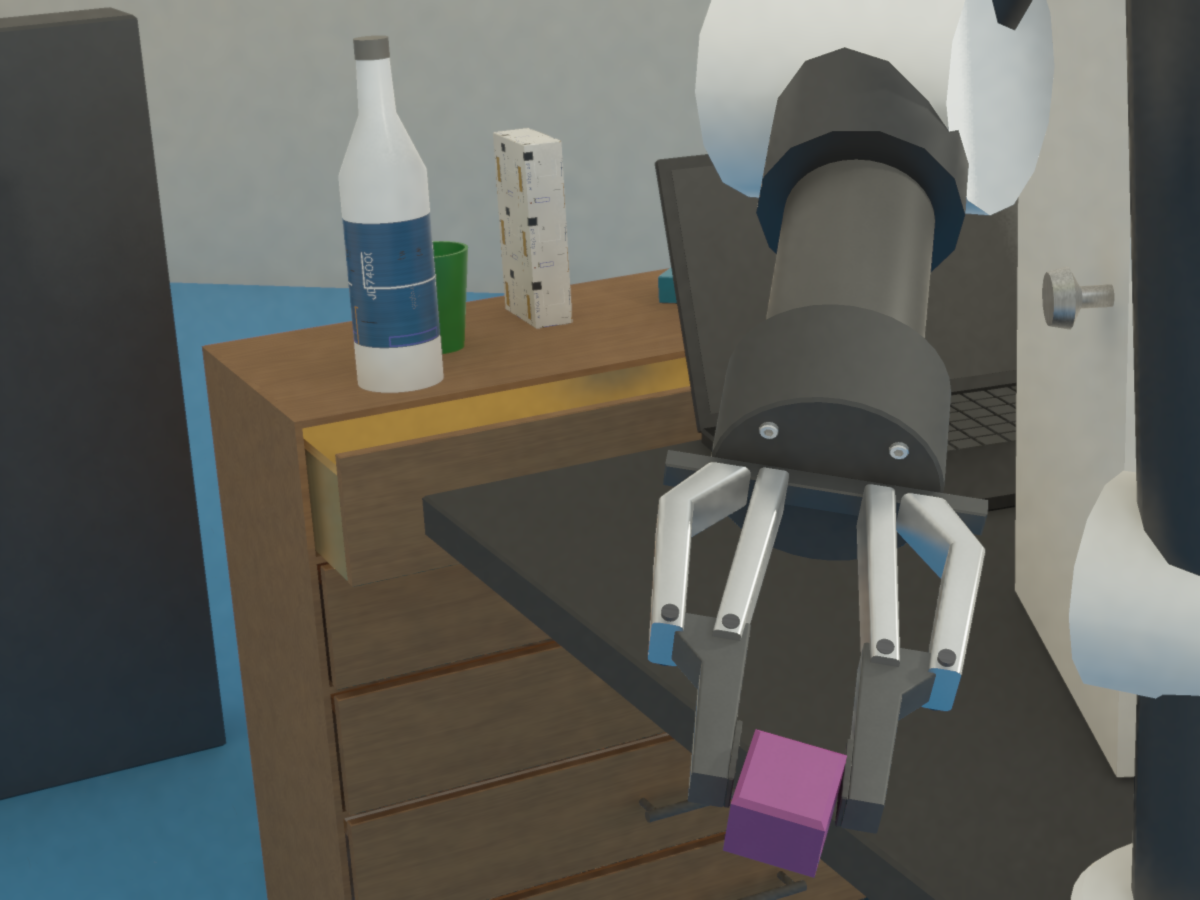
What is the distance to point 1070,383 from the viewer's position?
1006 millimetres

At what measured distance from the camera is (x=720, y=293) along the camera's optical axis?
1.47 m

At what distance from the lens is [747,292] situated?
1.48 m

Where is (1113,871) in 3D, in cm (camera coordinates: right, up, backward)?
(20.1, -16.5, -81.6)

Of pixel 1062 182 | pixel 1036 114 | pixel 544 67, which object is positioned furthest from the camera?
pixel 544 67

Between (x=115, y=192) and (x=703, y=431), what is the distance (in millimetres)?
1112

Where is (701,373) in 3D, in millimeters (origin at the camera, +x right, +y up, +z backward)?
(71, 54, -1463)

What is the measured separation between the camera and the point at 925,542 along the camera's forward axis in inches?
21.36

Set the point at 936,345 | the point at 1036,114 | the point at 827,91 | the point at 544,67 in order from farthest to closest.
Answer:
the point at 544,67
the point at 936,345
the point at 1036,114
the point at 827,91

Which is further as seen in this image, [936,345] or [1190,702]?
[936,345]

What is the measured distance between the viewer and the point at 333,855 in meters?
1.90

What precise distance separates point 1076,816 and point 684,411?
0.91 metres

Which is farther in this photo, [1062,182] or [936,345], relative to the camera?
[936,345]

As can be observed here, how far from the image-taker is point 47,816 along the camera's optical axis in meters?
2.43

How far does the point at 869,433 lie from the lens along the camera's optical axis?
21.19 inches

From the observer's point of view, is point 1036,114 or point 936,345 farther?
point 936,345

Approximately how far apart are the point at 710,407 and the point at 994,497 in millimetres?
241

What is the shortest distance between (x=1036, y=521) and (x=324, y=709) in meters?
0.89

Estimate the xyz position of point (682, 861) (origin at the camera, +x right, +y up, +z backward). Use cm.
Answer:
(8.0, -40.0, -202.7)

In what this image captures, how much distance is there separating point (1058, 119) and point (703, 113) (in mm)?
377

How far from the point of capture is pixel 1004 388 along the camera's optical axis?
4.944ft

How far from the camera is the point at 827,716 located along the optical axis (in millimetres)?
1041

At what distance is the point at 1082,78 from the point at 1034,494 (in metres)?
0.25
